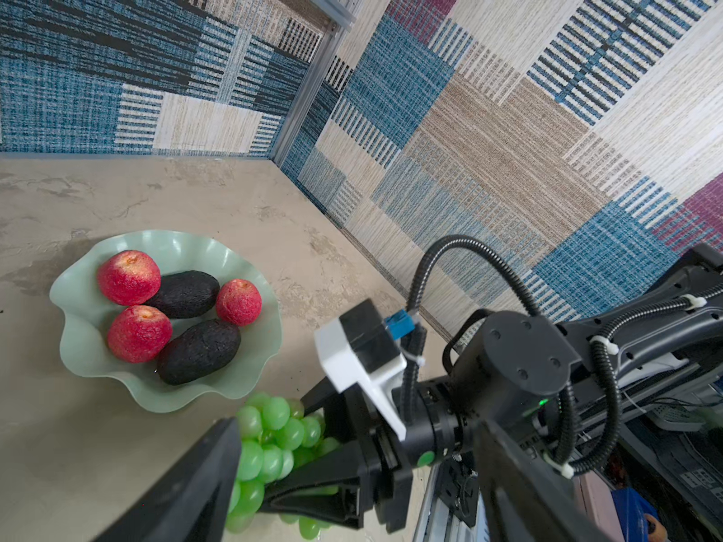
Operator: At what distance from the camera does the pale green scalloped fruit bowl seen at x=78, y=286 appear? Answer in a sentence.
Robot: It's 296 millimetres away.
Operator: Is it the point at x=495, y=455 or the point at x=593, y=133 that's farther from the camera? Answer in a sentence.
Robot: The point at x=593, y=133 is the farther one.
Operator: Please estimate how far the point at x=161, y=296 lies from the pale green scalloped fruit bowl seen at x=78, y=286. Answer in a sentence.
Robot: It's about 74 millimetres.
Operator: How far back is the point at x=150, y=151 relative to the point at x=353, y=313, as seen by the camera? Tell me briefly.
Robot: 400 millimetres.
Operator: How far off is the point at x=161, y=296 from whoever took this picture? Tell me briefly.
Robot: Depth: 351 millimetres.
